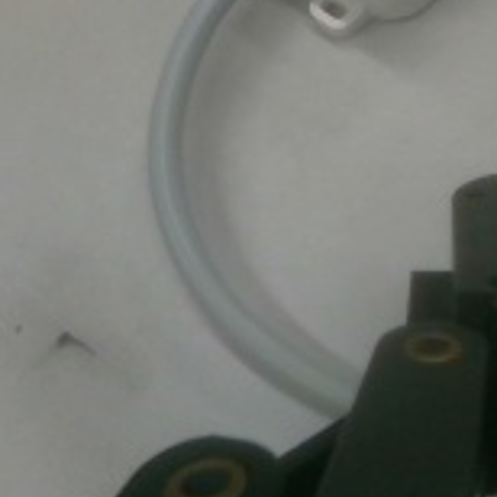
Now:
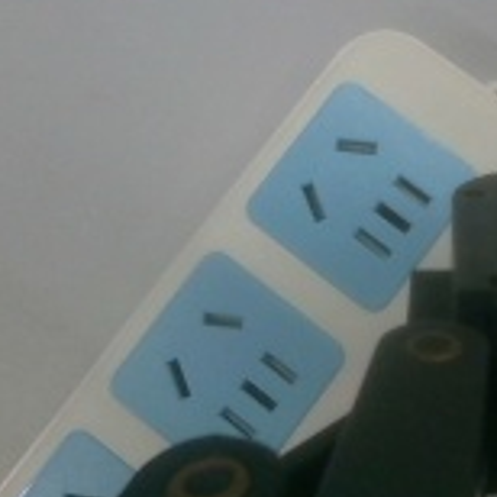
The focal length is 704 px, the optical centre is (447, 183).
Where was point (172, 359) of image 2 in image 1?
out of view
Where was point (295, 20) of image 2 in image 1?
out of view
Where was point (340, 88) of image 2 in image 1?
out of view
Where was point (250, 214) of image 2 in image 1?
out of view
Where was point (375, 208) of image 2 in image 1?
out of view
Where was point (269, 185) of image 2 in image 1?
out of view
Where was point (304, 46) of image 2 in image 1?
out of view
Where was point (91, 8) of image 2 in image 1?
out of view
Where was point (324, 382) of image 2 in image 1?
out of view
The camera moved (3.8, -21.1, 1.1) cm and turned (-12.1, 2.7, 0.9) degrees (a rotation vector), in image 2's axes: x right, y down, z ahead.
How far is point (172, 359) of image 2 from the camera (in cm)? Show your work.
Same point in image 1: out of view, so can't triangulate
Depth: about 13.4 cm
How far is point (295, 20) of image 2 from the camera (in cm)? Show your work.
Same point in image 1: out of view, so can't triangulate
Depth: about 17.3 cm
